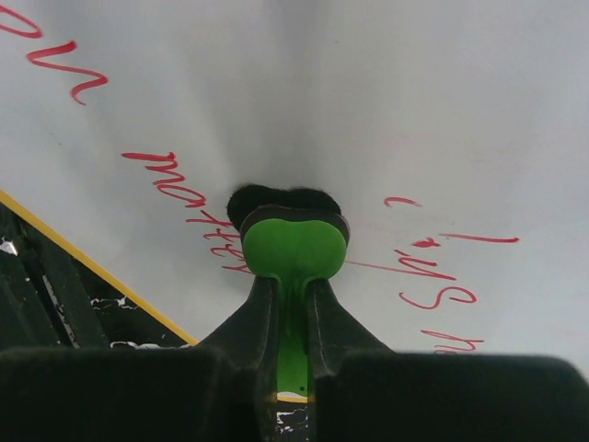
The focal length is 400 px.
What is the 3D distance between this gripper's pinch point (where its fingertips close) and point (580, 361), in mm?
152

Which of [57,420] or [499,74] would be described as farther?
[499,74]

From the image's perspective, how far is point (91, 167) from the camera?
14.2cm

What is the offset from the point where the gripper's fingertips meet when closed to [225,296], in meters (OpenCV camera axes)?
(-0.029, 0.018, 0.047)

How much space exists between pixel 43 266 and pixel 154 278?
0.12 m

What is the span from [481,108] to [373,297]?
93 millimetres

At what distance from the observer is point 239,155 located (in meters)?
0.12

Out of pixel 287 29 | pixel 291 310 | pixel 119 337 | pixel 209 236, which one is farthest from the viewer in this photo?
pixel 119 337

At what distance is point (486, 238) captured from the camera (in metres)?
0.14

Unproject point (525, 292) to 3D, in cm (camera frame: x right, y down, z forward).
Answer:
(9.2, 2.8, 15.6)

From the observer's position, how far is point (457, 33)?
0.09 m

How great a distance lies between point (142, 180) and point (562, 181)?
136mm

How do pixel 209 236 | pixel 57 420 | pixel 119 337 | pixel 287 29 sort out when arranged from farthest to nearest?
1. pixel 119 337
2. pixel 209 236
3. pixel 287 29
4. pixel 57 420

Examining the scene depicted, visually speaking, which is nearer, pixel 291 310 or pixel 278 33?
pixel 278 33

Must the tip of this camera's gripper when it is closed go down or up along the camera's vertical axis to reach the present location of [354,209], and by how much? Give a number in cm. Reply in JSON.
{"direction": "up", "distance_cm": 2.3}

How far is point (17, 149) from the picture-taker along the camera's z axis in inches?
5.58

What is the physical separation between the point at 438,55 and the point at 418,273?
0.09 meters

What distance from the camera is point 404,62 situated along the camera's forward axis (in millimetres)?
97

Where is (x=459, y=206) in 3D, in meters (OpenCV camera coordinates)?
(0.052, -0.004, 0.125)

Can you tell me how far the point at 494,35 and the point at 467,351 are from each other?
157 mm

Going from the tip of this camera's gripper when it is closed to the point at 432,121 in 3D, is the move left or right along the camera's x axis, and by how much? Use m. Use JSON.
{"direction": "right", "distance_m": 0.042}

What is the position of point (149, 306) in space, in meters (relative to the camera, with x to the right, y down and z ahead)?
(-0.082, 0.048, 0.225)

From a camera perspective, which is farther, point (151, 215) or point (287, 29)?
point (151, 215)

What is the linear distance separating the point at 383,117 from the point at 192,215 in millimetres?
80

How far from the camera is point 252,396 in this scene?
4.8cm

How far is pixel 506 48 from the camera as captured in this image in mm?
92

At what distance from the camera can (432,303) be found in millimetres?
168
